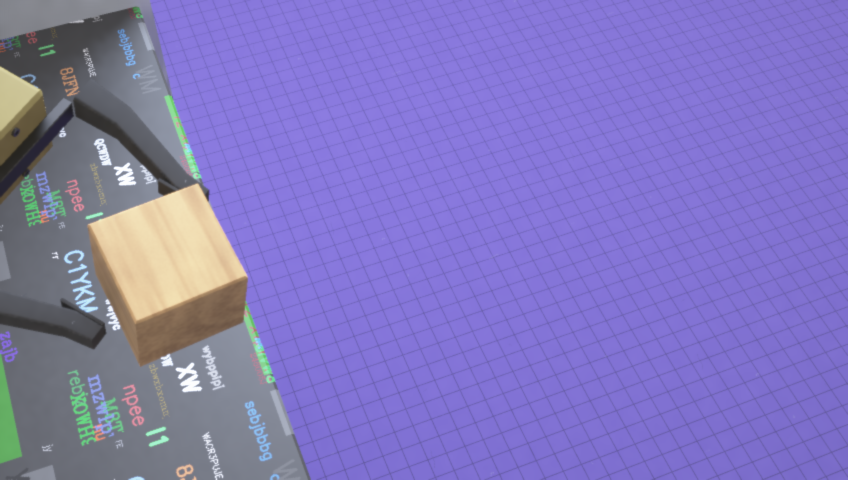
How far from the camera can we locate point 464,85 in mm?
1778

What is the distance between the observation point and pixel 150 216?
535 millimetres

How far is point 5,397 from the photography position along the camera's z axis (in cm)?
72.4

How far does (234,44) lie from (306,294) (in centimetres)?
50.8

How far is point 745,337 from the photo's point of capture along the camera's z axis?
151.3 centimetres

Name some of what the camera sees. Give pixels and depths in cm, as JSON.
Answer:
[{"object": "cube", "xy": [168, 273], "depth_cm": 52.3}]

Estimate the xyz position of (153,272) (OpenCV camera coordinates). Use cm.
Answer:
(-12.7, 1.5, 52.2)

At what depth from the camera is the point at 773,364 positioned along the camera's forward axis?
148.9 centimetres

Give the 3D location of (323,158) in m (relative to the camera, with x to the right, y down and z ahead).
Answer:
(-0.152, -0.124, 1.684)

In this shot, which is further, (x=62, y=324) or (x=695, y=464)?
(x=695, y=464)

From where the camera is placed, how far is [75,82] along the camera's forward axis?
88.9 centimetres

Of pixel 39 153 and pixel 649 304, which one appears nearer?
pixel 39 153

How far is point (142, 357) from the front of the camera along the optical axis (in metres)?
0.548

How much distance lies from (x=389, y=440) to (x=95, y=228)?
3.056 ft

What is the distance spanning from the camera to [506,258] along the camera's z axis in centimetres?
158.2

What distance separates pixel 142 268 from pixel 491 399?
3.197 feet

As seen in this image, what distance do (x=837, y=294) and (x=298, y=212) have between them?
77.5cm

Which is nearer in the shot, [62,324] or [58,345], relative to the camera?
[62,324]
